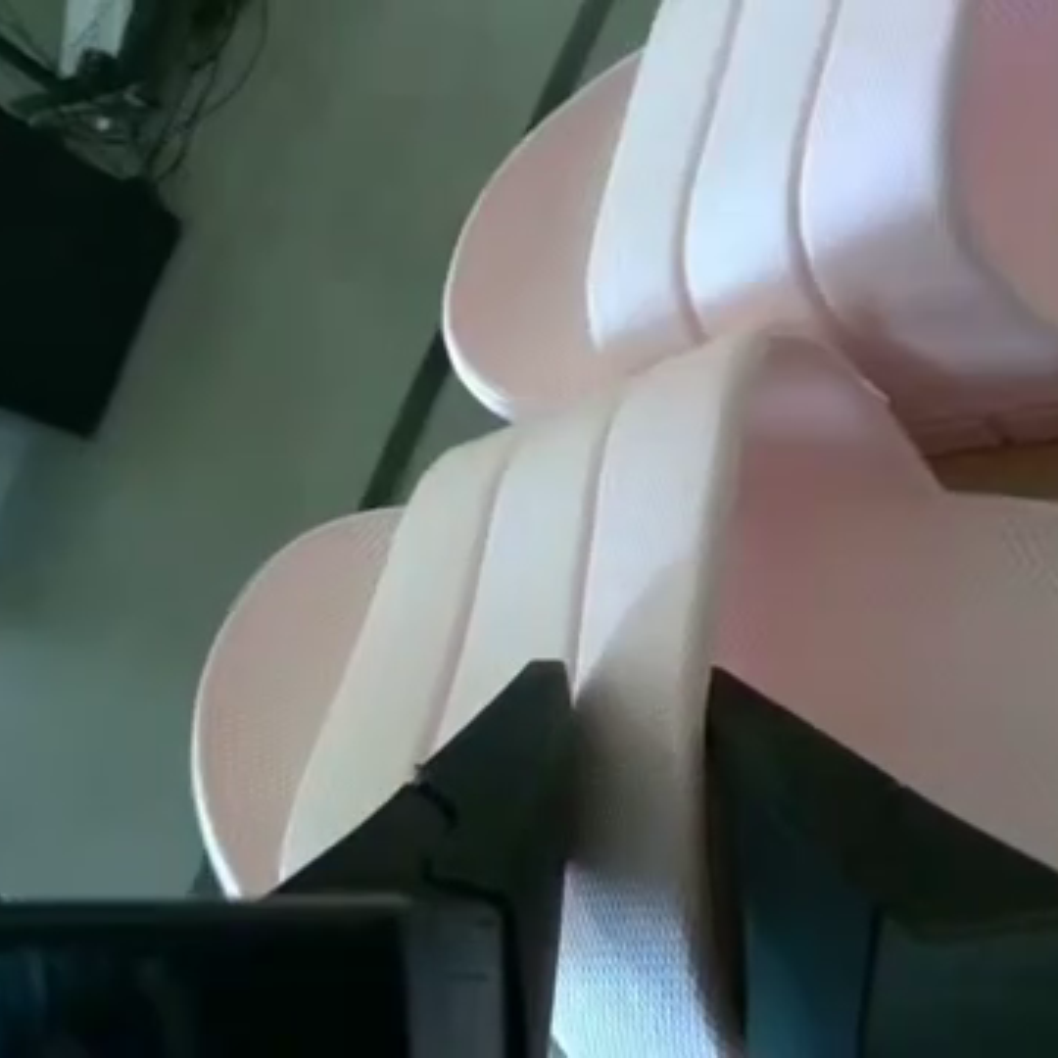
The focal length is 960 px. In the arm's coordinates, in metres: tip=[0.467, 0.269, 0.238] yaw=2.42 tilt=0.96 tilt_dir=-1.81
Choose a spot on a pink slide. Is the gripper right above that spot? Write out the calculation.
Pink slide: pixel (933, 130)
Where the gripper would land: (628, 704)
Offset right in the image: about 0.045 m
Offset up in the image: about 0.065 m
Image right, in the arm's axes = (cos(yaw), sin(yaw)) = (cos(2.42), sin(2.42)) = (-0.751, 0.661)
Image up, in the arm's axes = (-sin(yaw), cos(yaw)) = (-0.661, -0.751)
Move = offset right * image right + offset up * image up = 0.045 * (-0.751, 0.661) + 0.065 * (-0.661, -0.751) = (-0.077, -0.019) m
Goal = tip + move = (0.467, 0.269) + (-0.077, -0.019) = (0.390, 0.250) m
Length of the move = sqrt((-0.077)^2 + (-0.019)^2) = 0.079 m
Lined up (within 0.02 m)? 0.079 >= 0.02, so no
